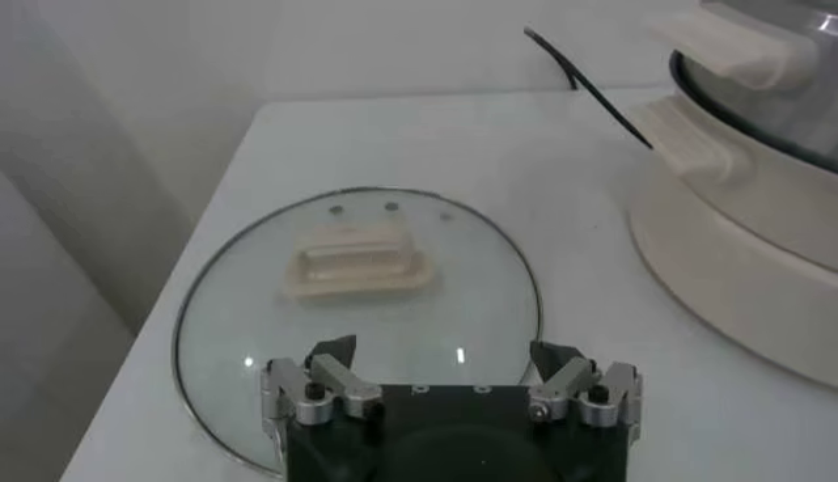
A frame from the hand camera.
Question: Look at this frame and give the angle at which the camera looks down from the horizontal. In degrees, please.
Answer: 43°

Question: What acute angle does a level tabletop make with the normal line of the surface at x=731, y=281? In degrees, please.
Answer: 1°

